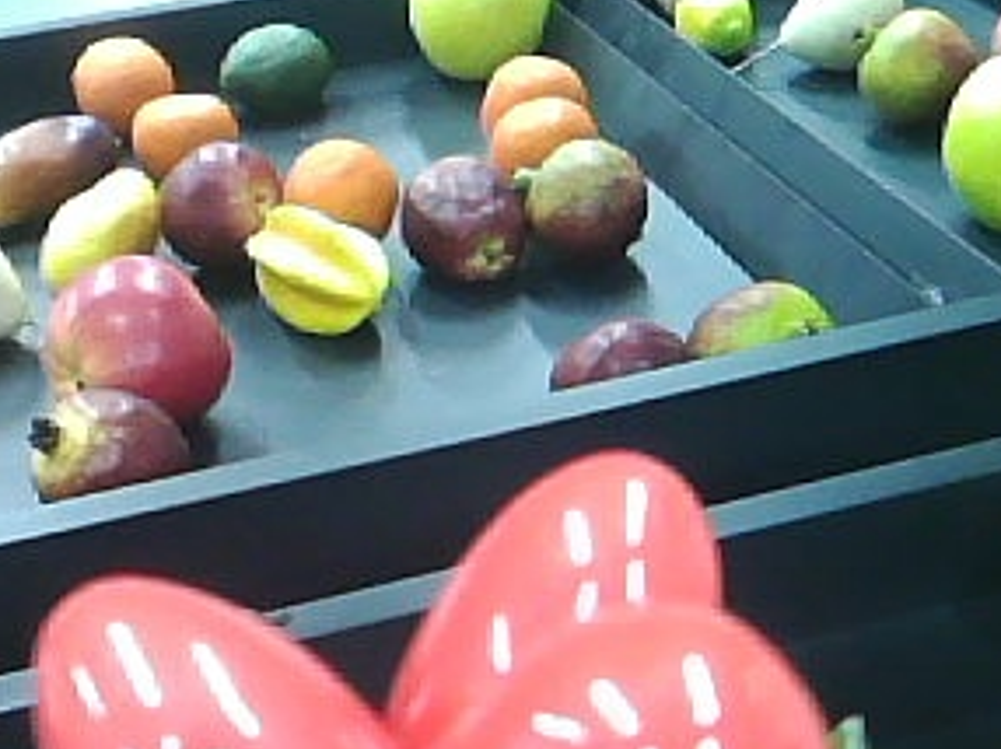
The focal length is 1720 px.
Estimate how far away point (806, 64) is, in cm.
134.8
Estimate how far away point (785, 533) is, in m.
0.746
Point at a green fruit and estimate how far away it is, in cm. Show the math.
Pixel: (271, 64)
Endpoints: (224, 54), (328, 85)
Apparent span = √((328 - 224)² + (85 - 54)²) = 109 px
True span ≈ 8.3 cm
Depth = focal length × true span / apparent span = 1720 × 8.3 / 109 = 131.0 cm
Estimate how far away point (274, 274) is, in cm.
105.7
